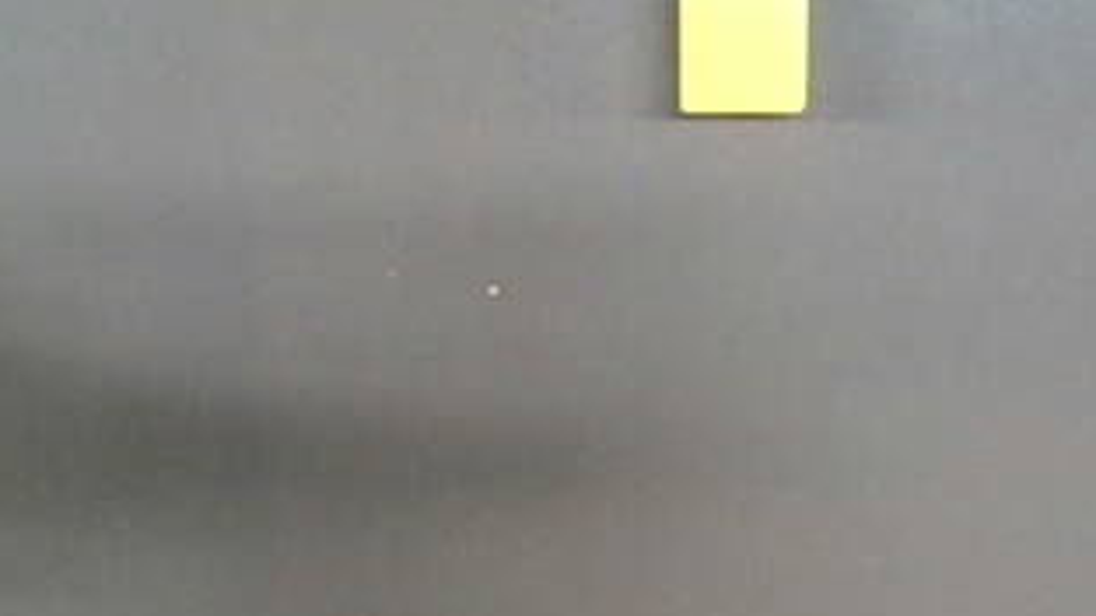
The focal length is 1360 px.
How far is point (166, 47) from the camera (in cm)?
57.5
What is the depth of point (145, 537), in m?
0.63
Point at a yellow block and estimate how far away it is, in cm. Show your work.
Position in the image: (744, 29)
Endpoints: (681, 49), (807, 49)
Apparent size = 807 - 681 = 126 px
Real size ≈ 5.0 cm
Distance from the camera = focal length * real size / apparent size = 1360 * 5.0 / 126 = 54.0 cm
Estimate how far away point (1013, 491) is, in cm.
61.2
